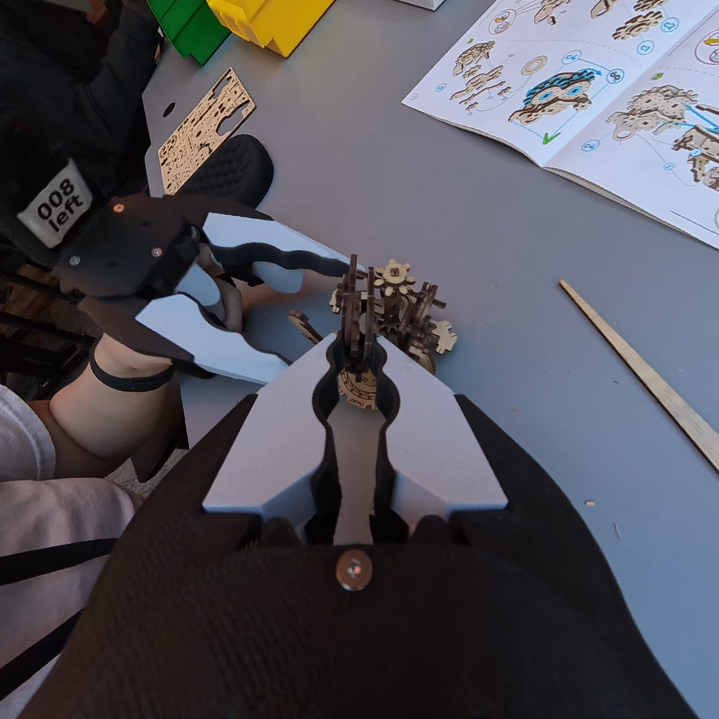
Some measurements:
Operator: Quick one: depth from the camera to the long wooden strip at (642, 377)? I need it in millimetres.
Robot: 133
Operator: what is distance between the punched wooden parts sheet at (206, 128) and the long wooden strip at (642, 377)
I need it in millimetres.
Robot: 586
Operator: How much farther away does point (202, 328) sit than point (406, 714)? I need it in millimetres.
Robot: 123
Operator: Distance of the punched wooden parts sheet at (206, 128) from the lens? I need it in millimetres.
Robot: 446
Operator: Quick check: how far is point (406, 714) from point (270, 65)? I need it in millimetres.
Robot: 593
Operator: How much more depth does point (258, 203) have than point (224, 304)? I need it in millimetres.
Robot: 94
